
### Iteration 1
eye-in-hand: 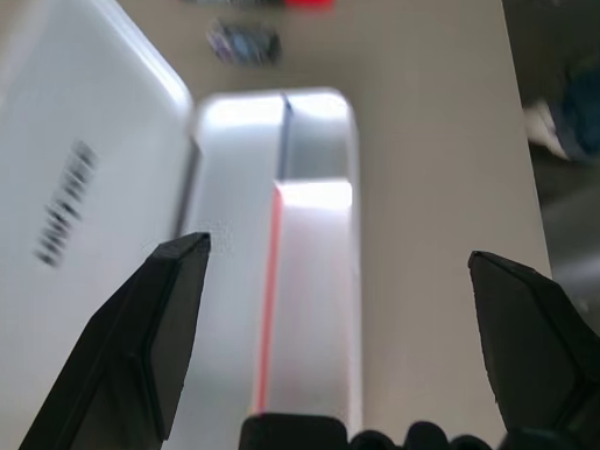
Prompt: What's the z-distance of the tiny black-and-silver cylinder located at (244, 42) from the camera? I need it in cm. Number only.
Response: 29.5

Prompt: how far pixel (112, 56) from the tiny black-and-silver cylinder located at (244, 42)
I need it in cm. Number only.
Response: 10.1

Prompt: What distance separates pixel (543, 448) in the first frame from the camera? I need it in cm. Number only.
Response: 5.9

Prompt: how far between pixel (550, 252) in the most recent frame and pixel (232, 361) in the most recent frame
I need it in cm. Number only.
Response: 34.2


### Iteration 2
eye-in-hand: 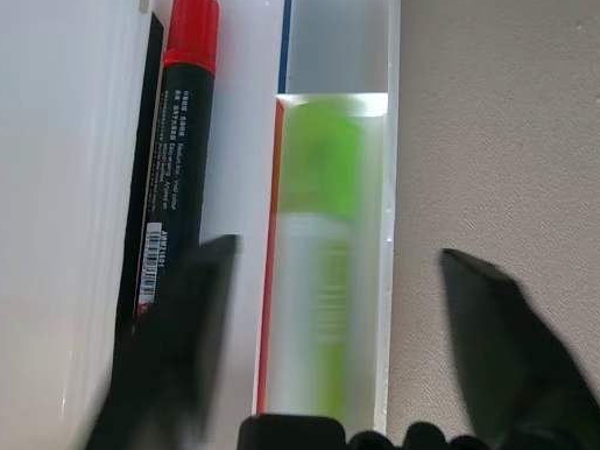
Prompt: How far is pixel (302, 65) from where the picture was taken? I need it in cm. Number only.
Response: 16.5

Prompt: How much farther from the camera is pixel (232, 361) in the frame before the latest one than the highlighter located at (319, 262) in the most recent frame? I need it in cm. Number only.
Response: 4.5

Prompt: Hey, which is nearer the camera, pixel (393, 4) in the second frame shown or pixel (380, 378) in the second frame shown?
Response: pixel (380, 378) in the second frame shown

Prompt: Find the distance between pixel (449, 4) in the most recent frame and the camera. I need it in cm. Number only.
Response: 16.5

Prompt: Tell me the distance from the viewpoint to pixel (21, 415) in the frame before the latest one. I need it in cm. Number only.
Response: 14.4

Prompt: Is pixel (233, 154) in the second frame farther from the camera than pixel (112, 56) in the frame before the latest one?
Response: no

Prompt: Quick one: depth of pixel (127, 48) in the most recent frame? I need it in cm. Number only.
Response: 16.2

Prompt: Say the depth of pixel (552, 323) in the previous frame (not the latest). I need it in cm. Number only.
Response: 8.3

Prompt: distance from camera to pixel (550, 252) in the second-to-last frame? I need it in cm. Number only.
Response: 41.6

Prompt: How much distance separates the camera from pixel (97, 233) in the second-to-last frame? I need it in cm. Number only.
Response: 19.1

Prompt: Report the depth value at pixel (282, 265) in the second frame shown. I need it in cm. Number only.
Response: 15.1

